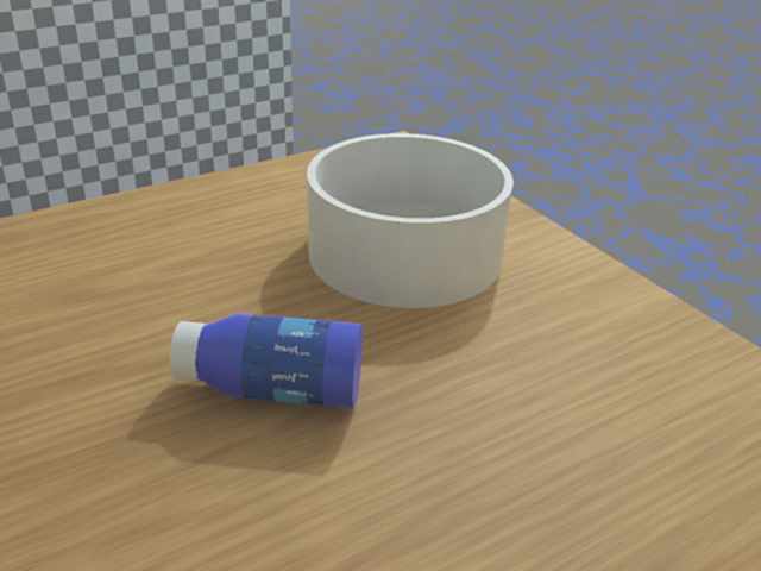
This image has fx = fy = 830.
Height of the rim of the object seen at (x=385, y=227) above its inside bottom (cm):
5.2 cm
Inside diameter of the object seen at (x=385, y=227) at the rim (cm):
12.2 cm
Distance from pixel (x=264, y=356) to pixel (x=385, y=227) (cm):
11.8 cm
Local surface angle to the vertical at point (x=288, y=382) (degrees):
7°
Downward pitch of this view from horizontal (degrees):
33°
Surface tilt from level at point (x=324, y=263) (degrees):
89°
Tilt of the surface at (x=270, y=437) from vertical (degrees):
90°
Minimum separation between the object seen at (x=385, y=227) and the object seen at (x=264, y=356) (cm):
6.7 cm
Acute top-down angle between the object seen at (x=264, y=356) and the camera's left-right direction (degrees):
6°
